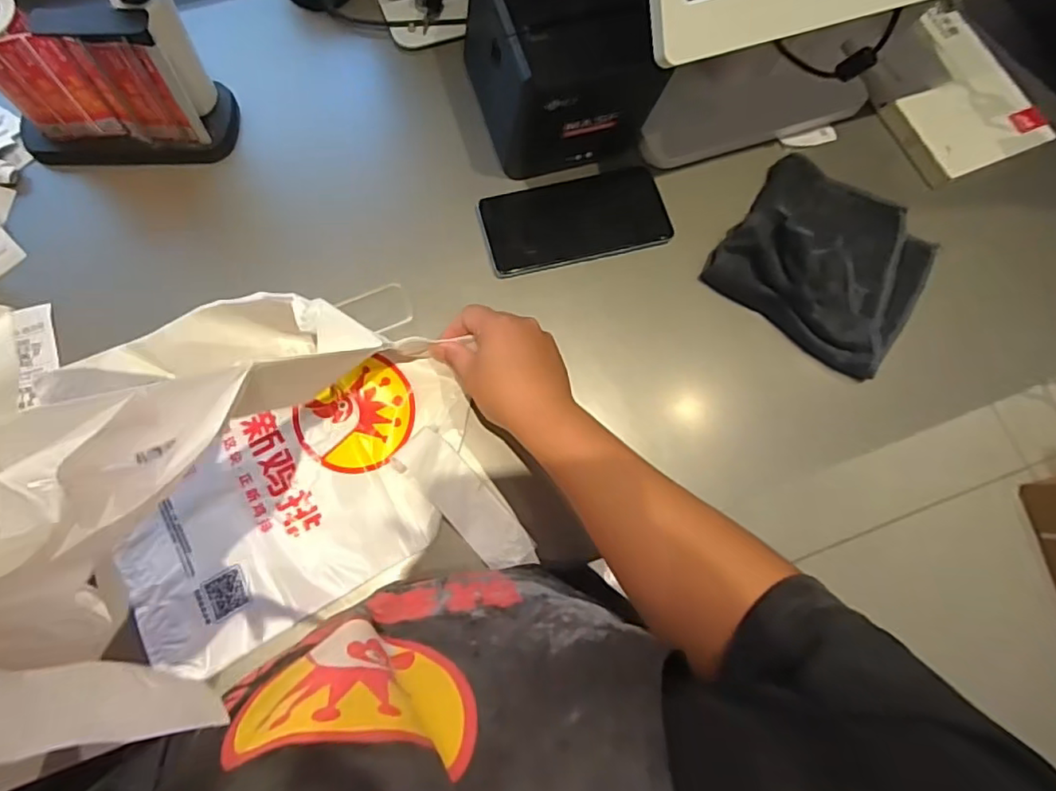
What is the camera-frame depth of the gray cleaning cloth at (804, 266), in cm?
50.4
